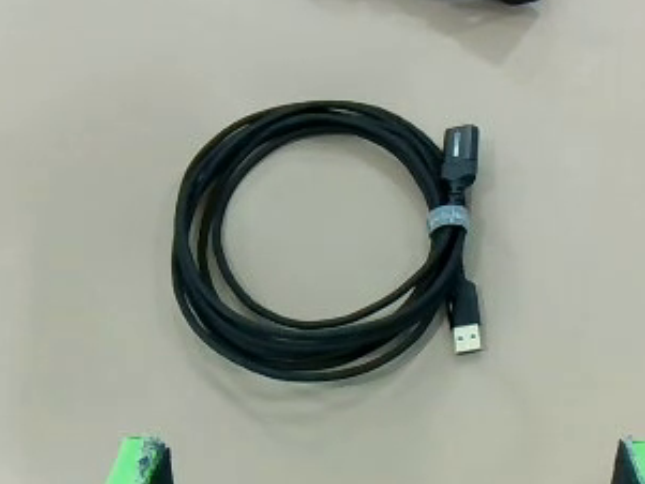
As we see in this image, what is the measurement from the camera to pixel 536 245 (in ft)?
1.22

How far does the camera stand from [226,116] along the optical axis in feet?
1.43

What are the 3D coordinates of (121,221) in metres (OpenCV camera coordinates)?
(-0.111, -0.012, 0.417)

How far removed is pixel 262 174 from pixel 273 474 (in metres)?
0.16

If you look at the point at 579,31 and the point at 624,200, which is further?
the point at 579,31

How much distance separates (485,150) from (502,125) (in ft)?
0.06

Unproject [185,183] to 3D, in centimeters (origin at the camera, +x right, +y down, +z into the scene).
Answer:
(-7.2, -3.1, 40.2)

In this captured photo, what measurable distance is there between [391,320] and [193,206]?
12.3 cm

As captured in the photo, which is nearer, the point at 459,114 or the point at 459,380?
the point at 459,380

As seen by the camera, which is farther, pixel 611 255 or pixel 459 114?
pixel 459 114

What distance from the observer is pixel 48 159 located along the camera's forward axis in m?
0.45

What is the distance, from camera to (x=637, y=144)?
0.38m

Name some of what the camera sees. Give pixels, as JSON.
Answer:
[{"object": "USB cable", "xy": [448, 219]}]

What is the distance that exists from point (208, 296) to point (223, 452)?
75 mm

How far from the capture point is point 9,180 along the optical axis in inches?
17.53

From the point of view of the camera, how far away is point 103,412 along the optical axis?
14.67 inches

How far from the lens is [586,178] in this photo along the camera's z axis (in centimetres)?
38.1

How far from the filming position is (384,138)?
399 millimetres
